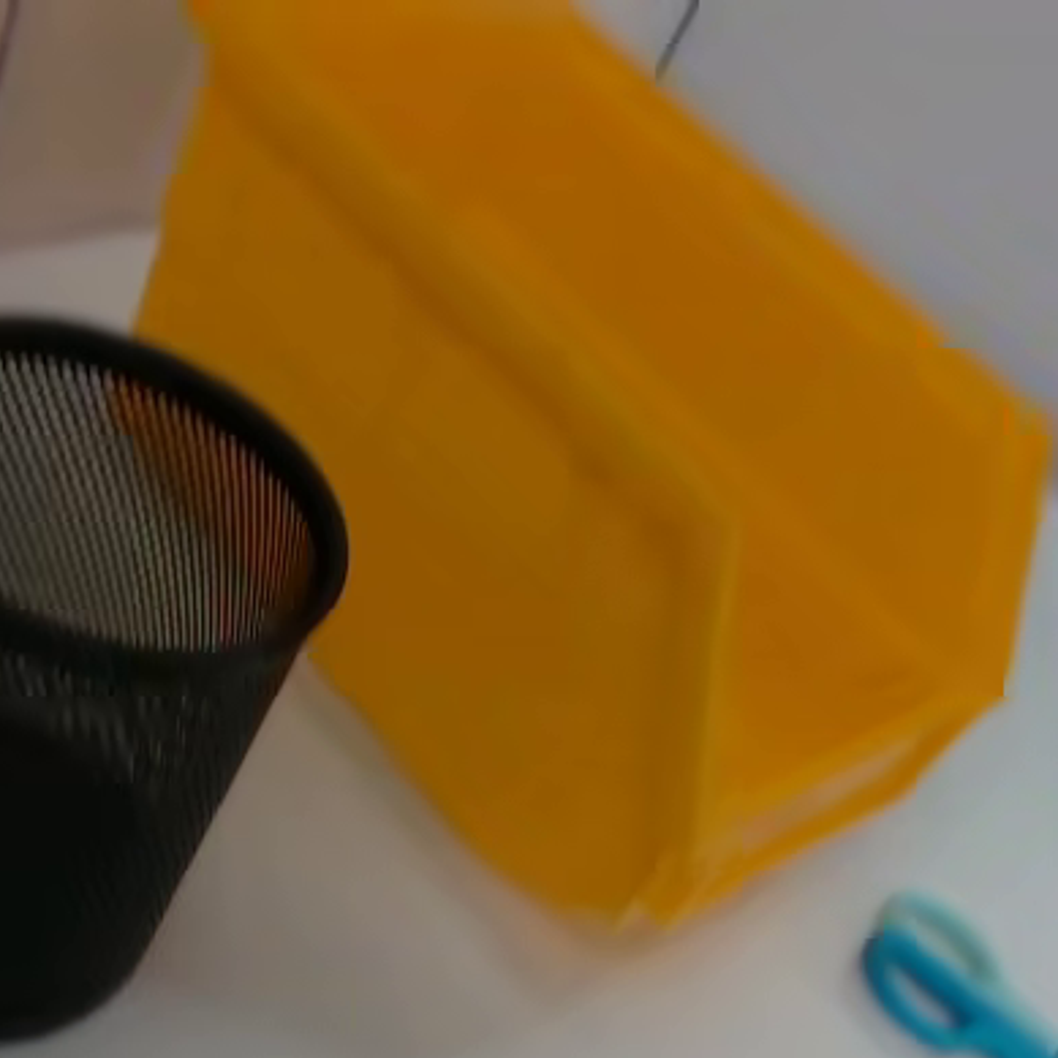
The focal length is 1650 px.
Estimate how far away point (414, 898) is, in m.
0.377
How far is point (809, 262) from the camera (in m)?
0.423
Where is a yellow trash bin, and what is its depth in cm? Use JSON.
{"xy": [694, 515], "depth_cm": 30.9}
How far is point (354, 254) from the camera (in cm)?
36.0
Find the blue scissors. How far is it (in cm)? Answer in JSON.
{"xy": [923, 950], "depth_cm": 42.1}
